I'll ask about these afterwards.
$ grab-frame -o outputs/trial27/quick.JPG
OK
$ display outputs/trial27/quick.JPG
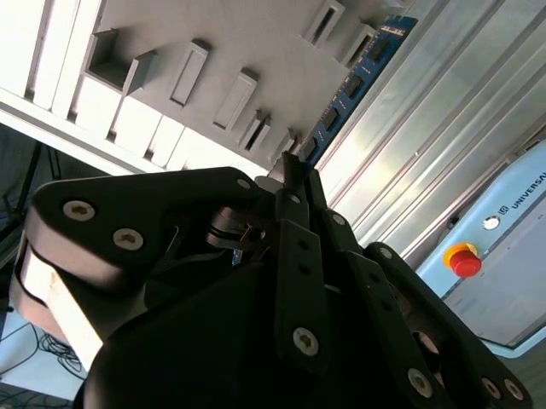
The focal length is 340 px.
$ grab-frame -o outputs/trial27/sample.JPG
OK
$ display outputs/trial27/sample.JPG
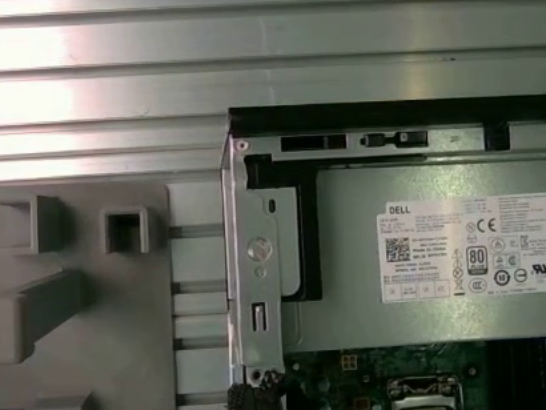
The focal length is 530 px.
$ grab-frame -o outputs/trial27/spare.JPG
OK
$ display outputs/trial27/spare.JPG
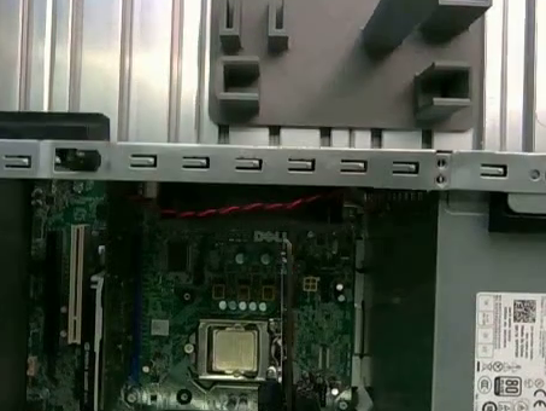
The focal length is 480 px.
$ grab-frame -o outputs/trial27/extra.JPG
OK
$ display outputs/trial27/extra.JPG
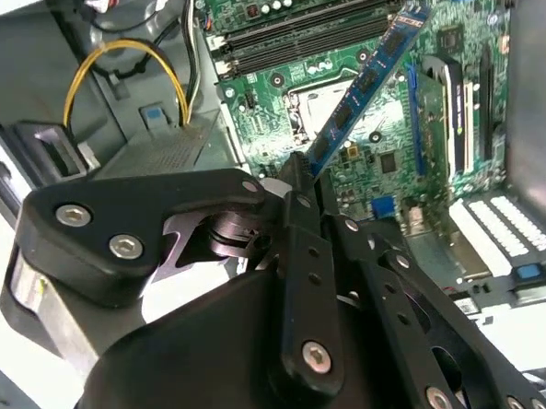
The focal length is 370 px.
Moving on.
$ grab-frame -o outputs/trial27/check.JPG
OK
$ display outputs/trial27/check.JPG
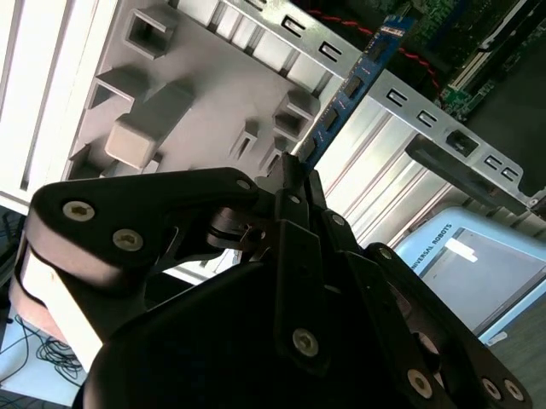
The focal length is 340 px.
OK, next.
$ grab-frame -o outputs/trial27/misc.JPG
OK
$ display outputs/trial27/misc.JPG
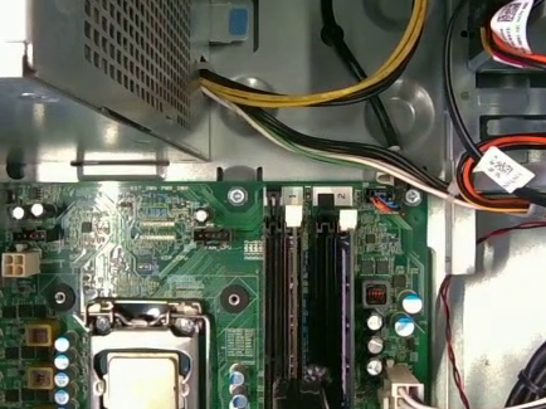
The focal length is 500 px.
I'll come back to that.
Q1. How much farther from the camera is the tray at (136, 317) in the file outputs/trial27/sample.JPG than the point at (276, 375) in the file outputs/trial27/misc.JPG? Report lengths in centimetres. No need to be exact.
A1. 16 centimeters

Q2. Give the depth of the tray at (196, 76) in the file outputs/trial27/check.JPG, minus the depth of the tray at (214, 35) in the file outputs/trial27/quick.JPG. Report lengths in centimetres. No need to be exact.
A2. 5 centimeters

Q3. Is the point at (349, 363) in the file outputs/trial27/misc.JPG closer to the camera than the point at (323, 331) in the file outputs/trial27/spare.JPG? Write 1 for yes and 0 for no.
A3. 1

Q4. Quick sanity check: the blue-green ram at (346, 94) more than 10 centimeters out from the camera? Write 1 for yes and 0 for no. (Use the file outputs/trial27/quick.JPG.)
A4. 1

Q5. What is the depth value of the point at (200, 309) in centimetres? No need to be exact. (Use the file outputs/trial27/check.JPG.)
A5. 7 centimeters

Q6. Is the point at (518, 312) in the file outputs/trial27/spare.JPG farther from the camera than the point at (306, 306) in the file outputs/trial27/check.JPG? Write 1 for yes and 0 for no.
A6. 1

